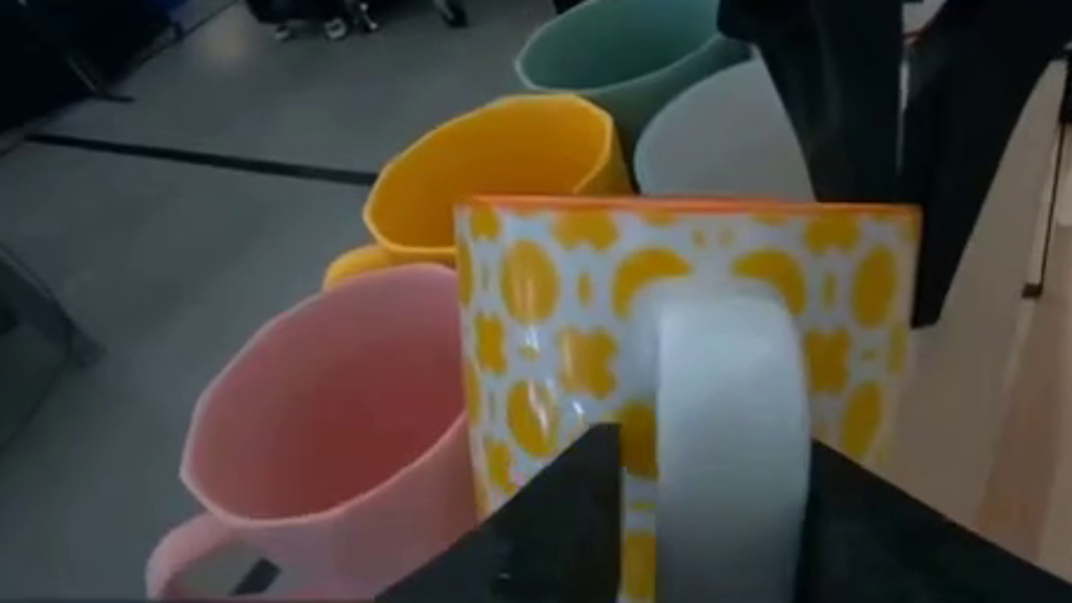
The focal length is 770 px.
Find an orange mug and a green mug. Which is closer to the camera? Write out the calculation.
Orange mug: at (491, 173), depth ≈ 28.4 cm
Green mug: at (632, 57), depth ≈ 33.1 cm
Depths: 28.4 < 33.1
Answer: orange mug
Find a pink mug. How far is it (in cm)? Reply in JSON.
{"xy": [333, 448], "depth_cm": 22.6}
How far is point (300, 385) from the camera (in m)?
0.223
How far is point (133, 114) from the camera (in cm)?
381.3
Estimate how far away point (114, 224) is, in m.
2.966
